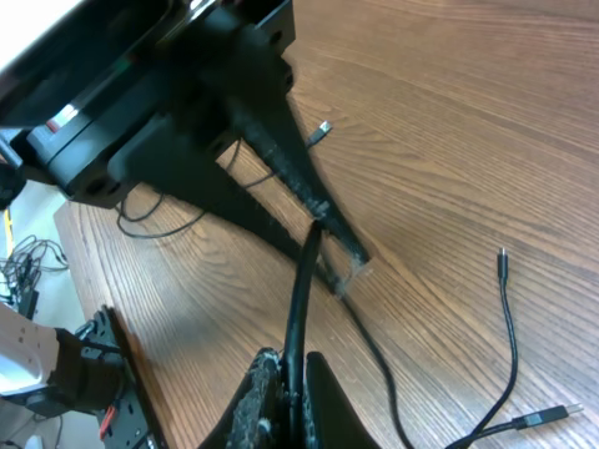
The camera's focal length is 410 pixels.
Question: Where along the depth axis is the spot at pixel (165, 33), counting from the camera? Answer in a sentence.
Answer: From the viewpoint of this photo, the spot at pixel (165, 33) is 12.0 centimeters away.

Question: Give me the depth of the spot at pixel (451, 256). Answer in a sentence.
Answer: The spot at pixel (451, 256) lies at roughly 44.4 centimeters from the camera.

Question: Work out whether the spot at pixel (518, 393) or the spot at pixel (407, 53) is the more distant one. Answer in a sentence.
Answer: Of the spot at pixel (518, 393) and the spot at pixel (407, 53), the more distant from the viewpoint is the spot at pixel (407, 53).

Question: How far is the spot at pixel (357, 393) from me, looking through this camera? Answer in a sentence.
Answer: The camera sees the spot at pixel (357, 393) at a depth of 42.7 centimeters.

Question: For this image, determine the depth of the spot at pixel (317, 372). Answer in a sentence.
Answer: The distance between the lens and the spot at pixel (317, 372) is 7.9 centimeters.

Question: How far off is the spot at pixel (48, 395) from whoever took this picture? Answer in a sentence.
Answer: Seen from the camera, the spot at pixel (48, 395) lies at a depth of 46.0 centimeters.

